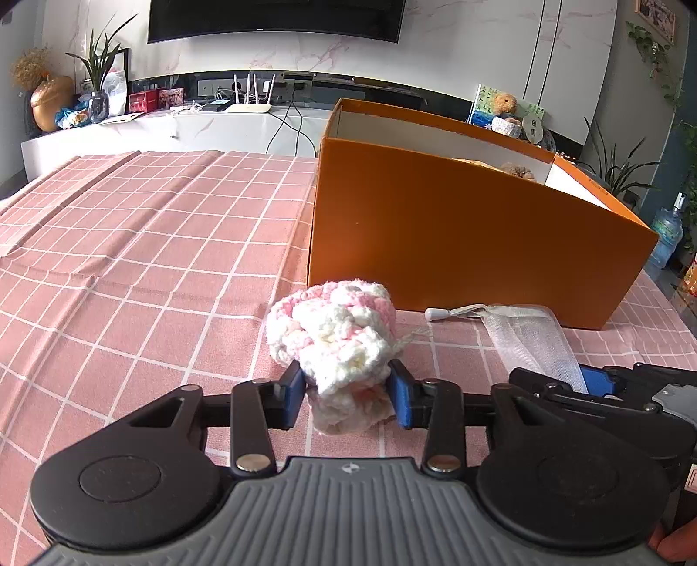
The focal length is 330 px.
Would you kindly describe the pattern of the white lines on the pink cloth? A grid of squares
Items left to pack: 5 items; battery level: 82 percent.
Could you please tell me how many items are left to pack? 5 items
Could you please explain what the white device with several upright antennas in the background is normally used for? It is normally used to provide a wireless internet connection.
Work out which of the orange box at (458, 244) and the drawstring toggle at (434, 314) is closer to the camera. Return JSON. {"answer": "orange box"}
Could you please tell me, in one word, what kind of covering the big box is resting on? Tablecloth
